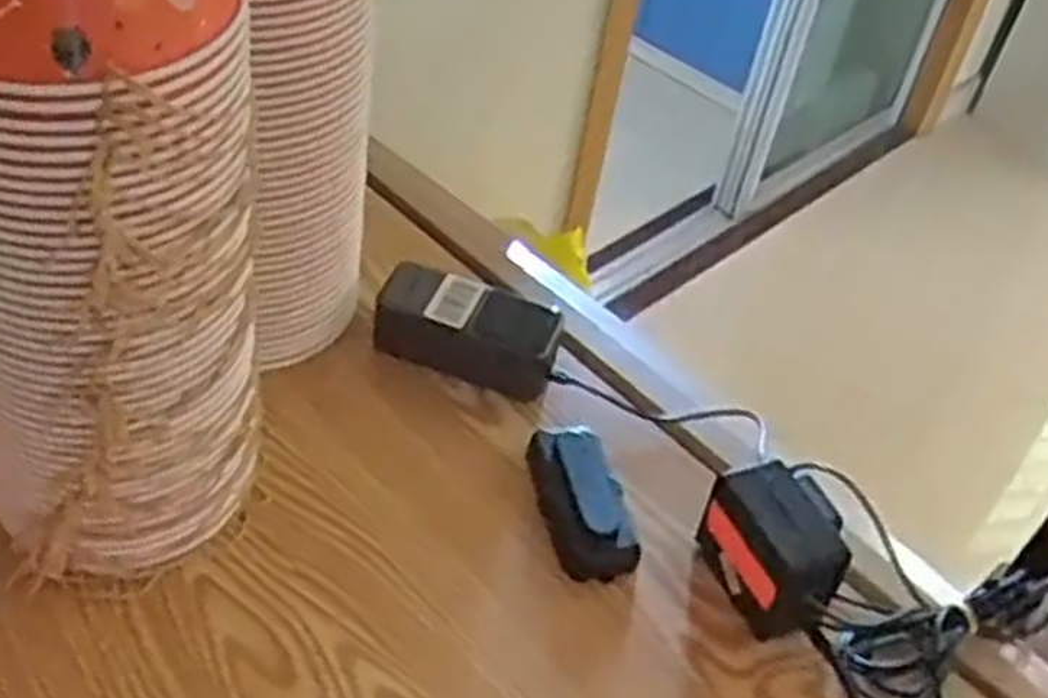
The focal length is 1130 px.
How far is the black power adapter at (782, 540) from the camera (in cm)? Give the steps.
Opposite edges: (717, 477), (813, 626)
Physical size: about 10.6 cm
Size in pixels = sqrt((813 - 717)^2 + (626 - 477)^2) = 177 px
Depth = focal length * physical size / size in pixels = 1130 * 10.6 / 177 = 67.7 cm
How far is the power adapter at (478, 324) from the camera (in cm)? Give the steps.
Opposite edges: (376, 295), (554, 363)
Physical size: about 13.9 cm
Size in pixels = sqrt((554 - 376)^2 + (363 - 295)^2) = 191 px
Depth = focal length * physical size / size in pixels = 1130 * 13.9 / 191 = 82.2 cm
